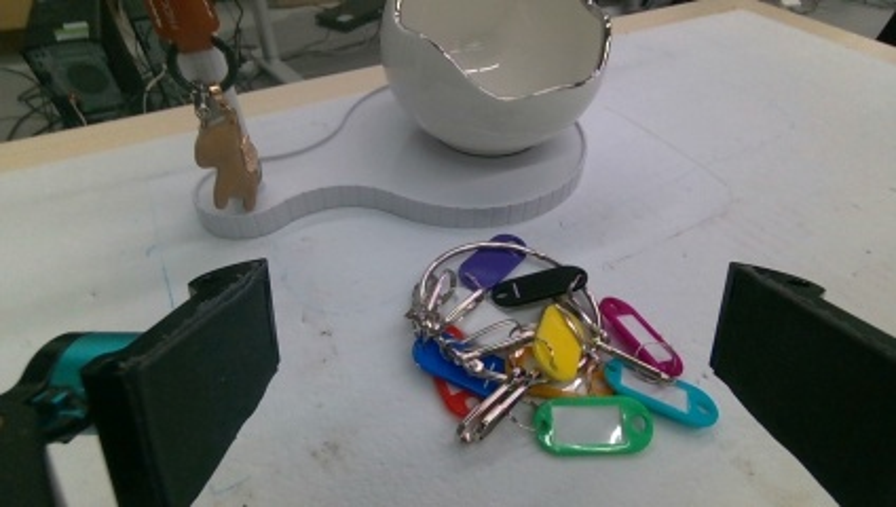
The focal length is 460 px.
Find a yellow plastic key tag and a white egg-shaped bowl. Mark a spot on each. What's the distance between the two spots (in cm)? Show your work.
Yellow plastic key tag: at (558, 345), depth ≈ 19.4 cm
White egg-shaped bowl: at (493, 62), depth ≈ 32.5 cm
Difference across the image ≈ 17.5 cm
Depth difference = 32.5 − 19.4 = 13.1 cm
Total distance = √(difference across the image² + depth difference²) = √(17.5² + 13.1²) = 21.9 cm
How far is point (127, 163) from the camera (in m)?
0.300
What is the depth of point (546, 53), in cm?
30.8
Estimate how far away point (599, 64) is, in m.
0.256
